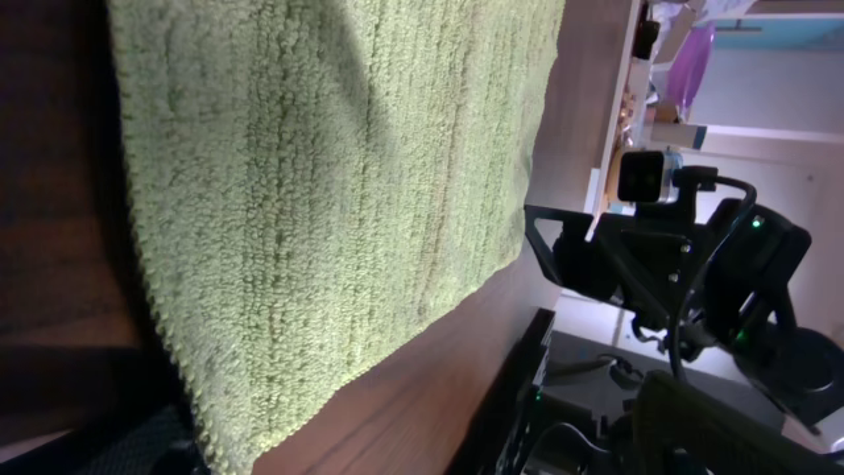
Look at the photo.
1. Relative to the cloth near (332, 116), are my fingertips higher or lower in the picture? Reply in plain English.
The fingertips are lower in the picture.
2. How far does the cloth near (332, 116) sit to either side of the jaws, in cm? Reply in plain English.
The side offset from the fingertips to the cloth near (332, 116) works out to 2.4 centimeters left.
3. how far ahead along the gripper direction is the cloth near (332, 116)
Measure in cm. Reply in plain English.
Depth-wise, along the approach, the cloth near (332, 116) lies in front of the fingers by 4.6 centimeters.
